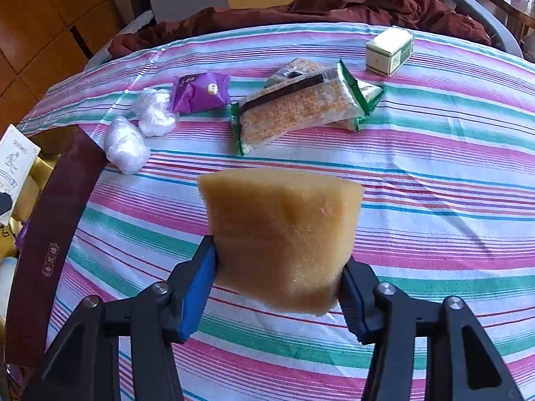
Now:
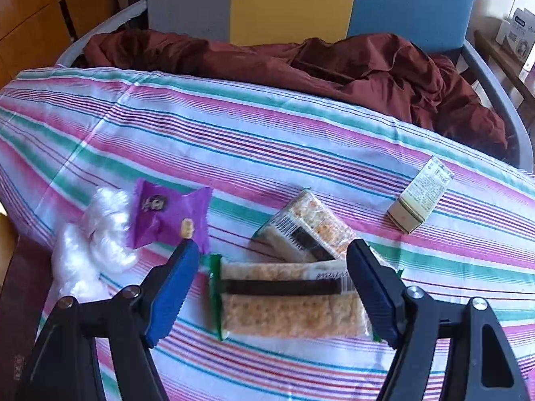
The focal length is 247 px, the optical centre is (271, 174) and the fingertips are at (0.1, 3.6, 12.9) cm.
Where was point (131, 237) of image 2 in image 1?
[171, 105]
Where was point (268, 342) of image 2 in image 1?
[282, 150]
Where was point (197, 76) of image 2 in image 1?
[209, 33]
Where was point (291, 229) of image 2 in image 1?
[288, 73]
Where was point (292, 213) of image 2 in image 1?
[288, 67]
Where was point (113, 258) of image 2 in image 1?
[156, 121]
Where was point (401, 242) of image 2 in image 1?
[383, 81]
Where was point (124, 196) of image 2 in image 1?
[164, 90]
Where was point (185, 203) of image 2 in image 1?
[211, 76]
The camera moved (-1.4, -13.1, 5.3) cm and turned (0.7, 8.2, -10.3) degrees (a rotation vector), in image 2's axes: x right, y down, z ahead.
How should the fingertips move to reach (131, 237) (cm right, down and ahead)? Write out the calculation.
In image 1: (171, 105)
Lens distortion: too large to triangulate
Depth: about 15.4 cm
Right of the camera: about -10.2 cm
Down from the camera: about 4.6 cm
From the fingertips = (right, down, depth) - fingertips = (-10.2, 4.6, 15.4) - (0.1, 3.6, 12.9) = (-10.3, 1.0, 2.5) cm
Between the fingers? no
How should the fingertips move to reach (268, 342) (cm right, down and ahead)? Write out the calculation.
In image 1: (282, 150)
Lens distortion: too large to triangulate
Depth: about 14.2 cm
Right of the camera: about -0.3 cm
Down from the camera: about 11.6 cm
From the fingertips = (right, down, depth) - fingertips = (-0.3, 11.6, 14.2) - (0.1, 3.6, 12.9) = (-0.4, 8.0, 1.3) cm
Between the fingers? no
